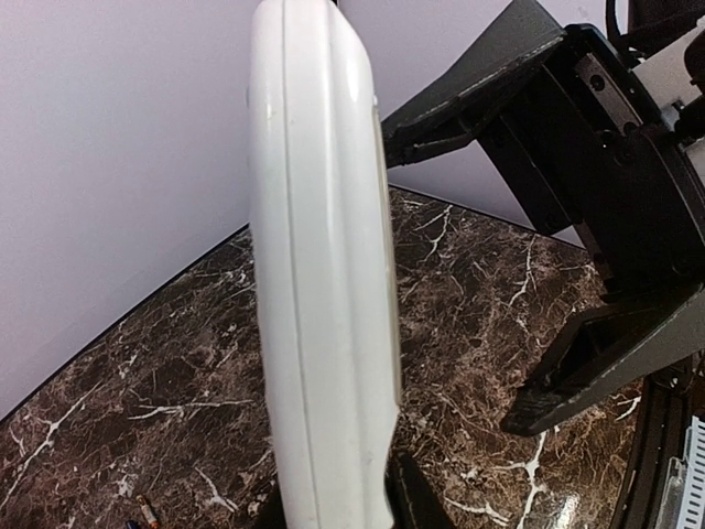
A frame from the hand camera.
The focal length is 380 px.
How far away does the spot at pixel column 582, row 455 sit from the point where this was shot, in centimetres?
About 32.2 centimetres
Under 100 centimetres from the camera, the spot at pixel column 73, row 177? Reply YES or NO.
YES
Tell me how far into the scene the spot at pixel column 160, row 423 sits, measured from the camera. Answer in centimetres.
About 39.9 centimetres
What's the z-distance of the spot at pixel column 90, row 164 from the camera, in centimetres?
About 45.1 centimetres
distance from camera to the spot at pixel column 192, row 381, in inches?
About 17.6 inches
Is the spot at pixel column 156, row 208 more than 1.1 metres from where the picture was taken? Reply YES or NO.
NO
